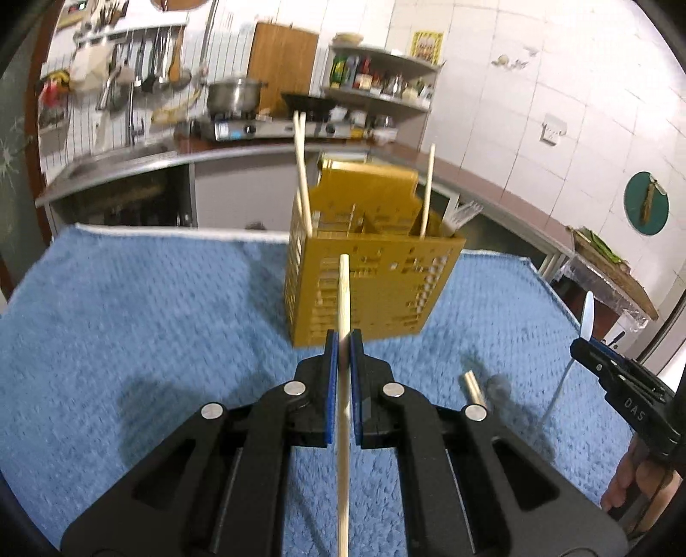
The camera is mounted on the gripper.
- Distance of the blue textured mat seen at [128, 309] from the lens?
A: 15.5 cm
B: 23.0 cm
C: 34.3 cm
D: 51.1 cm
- B: 23.0 cm
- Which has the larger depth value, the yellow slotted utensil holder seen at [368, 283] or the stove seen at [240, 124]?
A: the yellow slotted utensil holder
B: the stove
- B: the stove
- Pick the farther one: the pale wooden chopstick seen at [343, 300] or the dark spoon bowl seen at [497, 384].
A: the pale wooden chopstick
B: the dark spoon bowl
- B: the dark spoon bowl
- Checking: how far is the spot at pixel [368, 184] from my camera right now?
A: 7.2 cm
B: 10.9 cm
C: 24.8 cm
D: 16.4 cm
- C: 24.8 cm
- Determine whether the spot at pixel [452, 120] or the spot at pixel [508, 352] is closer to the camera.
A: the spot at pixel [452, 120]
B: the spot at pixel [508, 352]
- B: the spot at pixel [508, 352]
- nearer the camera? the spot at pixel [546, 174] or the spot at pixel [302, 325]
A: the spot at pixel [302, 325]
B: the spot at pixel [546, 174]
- A: the spot at pixel [302, 325]
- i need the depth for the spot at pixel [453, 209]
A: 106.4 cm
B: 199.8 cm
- A: 106.4 cm
